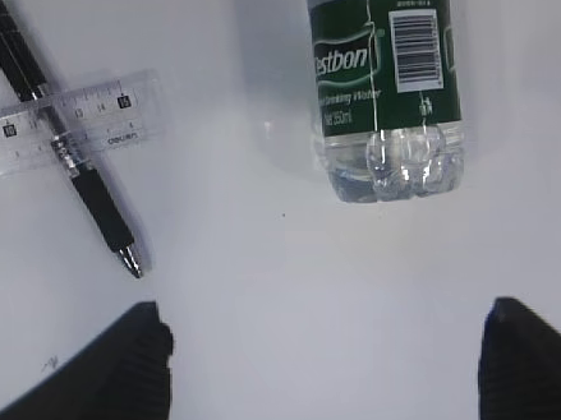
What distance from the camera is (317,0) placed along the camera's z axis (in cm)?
25.1

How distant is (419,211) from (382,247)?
0.025m

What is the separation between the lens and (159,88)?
0.965ft

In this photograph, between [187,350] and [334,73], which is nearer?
[334,73]

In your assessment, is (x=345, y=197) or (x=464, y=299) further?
(x=464, y=299)

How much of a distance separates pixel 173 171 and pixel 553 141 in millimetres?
187

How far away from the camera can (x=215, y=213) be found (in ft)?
0.991

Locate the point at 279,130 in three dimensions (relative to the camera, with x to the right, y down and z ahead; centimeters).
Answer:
(-0.1, -3.8, 29.8)

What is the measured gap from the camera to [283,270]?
0.306 meters

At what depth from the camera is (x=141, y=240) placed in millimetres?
302

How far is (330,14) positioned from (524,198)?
5.46 inches

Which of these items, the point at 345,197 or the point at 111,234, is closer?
the point at 345,197

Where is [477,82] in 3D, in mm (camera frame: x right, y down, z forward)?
(96, -62, 298)

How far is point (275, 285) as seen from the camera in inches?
12.09

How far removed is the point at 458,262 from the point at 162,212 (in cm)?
14.6

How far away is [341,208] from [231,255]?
0.058m

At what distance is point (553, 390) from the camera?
0.085m

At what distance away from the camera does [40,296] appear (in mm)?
303

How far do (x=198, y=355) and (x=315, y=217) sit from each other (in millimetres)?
87

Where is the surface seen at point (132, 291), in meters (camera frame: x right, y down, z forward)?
(-0.069, 0.038, 0.305)

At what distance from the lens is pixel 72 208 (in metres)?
0.299
